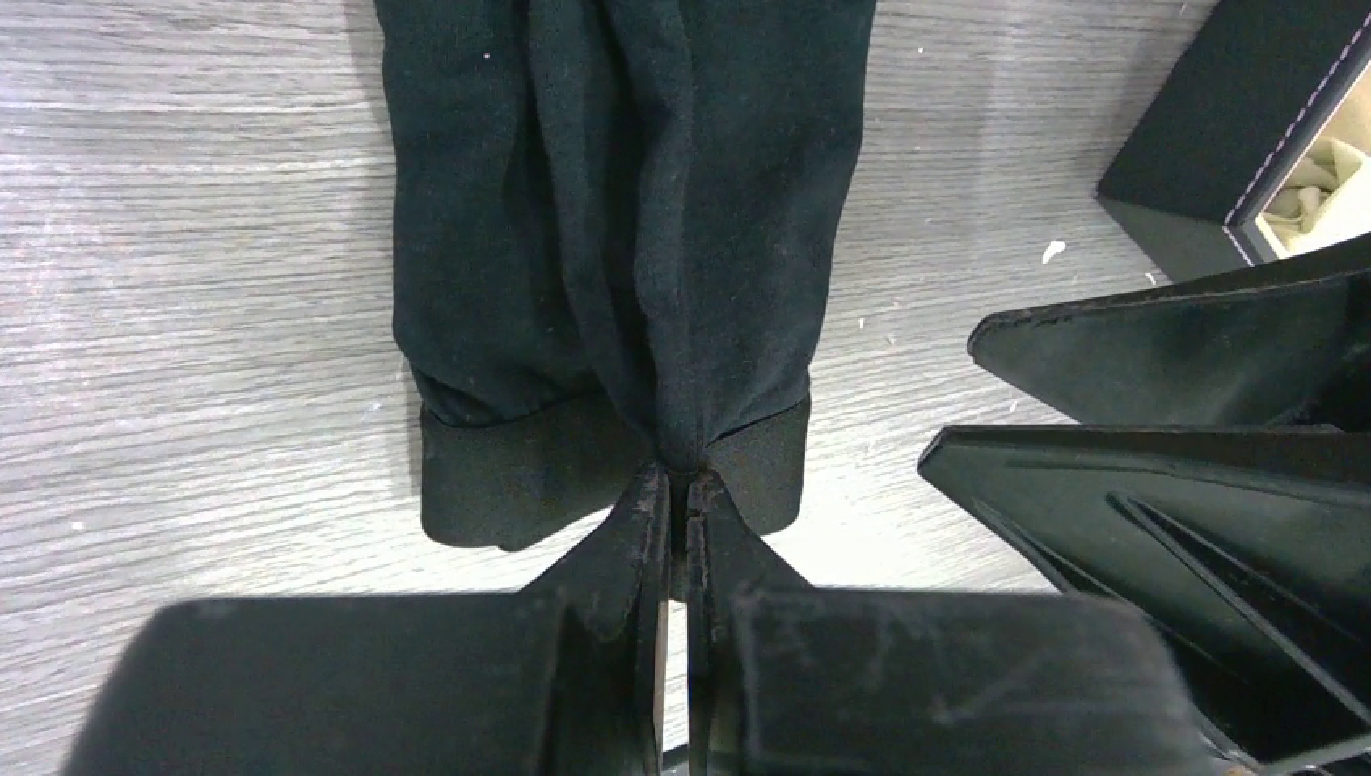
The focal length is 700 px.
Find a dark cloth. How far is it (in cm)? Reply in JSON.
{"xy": [626, 130], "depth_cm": 14.2}
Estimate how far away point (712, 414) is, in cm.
15.2
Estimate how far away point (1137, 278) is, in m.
0.27
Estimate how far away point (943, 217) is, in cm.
21.6
